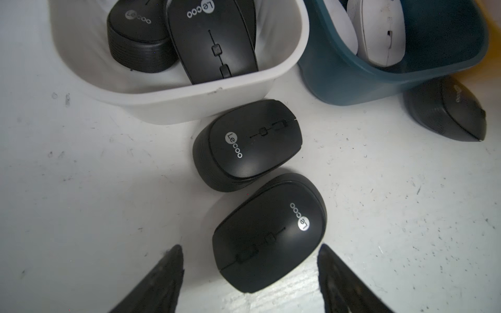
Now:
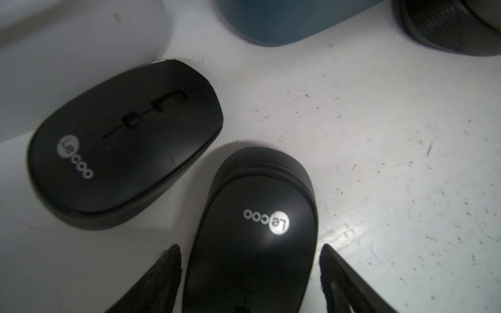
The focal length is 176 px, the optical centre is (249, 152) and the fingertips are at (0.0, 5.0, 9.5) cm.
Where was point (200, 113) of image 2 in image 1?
[292, 136]
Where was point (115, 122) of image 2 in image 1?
[255, 131]
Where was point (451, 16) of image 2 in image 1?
[437, 112]
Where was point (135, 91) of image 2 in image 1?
[263, 115]
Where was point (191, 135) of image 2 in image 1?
[287, 147]
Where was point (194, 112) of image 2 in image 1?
[290, 135]
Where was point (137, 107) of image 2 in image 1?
[265, 125]
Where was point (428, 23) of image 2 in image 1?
[424, 113]
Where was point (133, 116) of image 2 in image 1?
[263, 129]
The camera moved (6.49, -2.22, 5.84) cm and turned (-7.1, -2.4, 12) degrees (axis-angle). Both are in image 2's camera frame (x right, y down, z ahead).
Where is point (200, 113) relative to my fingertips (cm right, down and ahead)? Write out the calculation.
Same point in image 1: (292, 136)
Lens distortion: small
Corrected for the turn = (292, 136) rotated by (7.1, 2.4, -12) degrees = (294, 104)
Shift in x = 294 - 200 = 94 px
Pixels from centre = 294 - 249 = 45 px
Depth = (focal length * move right - pixels from centre * move ahead) / shift = (176 * 6.49 - 45 * 5.84) / 94 = (1142.24 - 262.8) / 94 = 879.44 / 94 = 9.4 cm
Right of the camera = (x - centre x) * depth / focal length = (200 - 249) * 9.4 / 176 = -2.6 cm
Down from the camera = (y - centre y) * depth / focal length = (113 - 152) * 9.4 / 176 = -2.1 cm
Offset = (right, down, depth) - fingertips = (-2.6, -2.1, 9.4) - (0.0, 5.0, 9.5) = (-2.6, -7.1, -0.1) cm
Would the fingertips close on that exact spot? no
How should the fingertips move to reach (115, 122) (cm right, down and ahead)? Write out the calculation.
Same point in image 1: (255, 131)
Lens distortion: small
Corrected for the turn = (255, 131) rotated by (7.1, 2.4, -12) degrees = (256, 107)
Shift in x = 256 - 115 = 141 px
Pixels from centre = 256 - 249 = 7 px
Depth = (focal length * move right - pixels from centre * move ahead) / shift = (176 * 6.49 - 7 * 5.84) / 141 = (1142.24 - 40.88) / 141 = 1101.36 / 141 = 7.8 cm
Right of the camera = (x - centre x) * depth / focal length = (115 - 249) * 7.8 / 176 = -5.9 cm
Down from the camera = (y - centre y) * depth / focal length = (122 - 152) * 7.8 / 176 = -1.3 cm
Offset = (right, down, depth) - fingertips = (-5.9, -1.3, 7.8) - (0.0, 5.0, 9.5) = (-5.9, -6.3, -1.7) cm
Would the fingertips close on that exact spot? no
